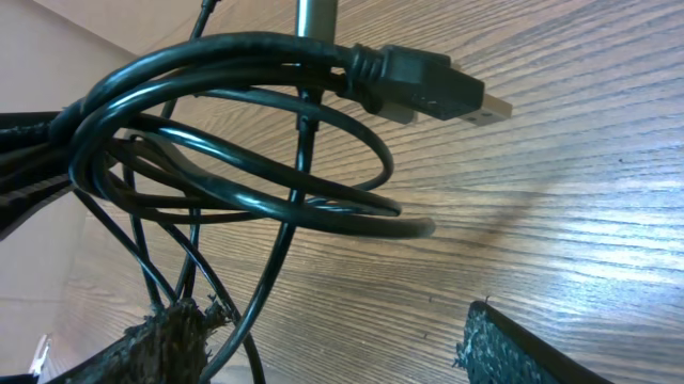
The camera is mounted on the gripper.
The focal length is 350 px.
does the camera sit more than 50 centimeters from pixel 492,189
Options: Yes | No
No
